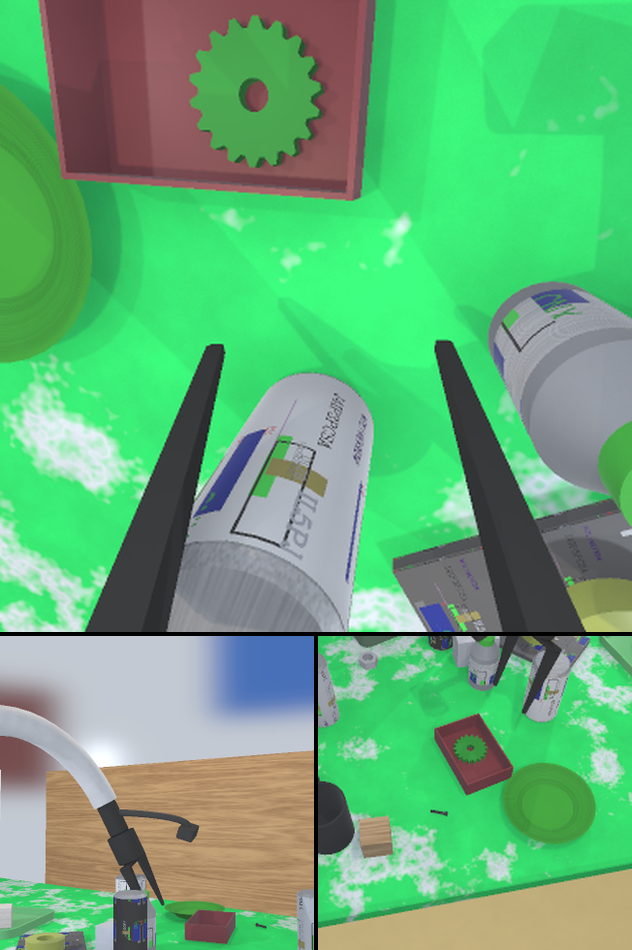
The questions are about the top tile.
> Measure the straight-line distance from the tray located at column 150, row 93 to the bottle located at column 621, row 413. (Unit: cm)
22.5 centimeters
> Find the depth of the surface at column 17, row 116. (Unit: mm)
205 millimeters
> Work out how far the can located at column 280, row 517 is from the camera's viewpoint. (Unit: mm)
133 millimeters
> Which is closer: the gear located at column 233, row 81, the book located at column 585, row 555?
the gear
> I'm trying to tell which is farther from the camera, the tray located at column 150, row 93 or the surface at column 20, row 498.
the surface at column 20, row 498
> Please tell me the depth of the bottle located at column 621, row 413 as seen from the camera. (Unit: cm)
11.2 centimeters
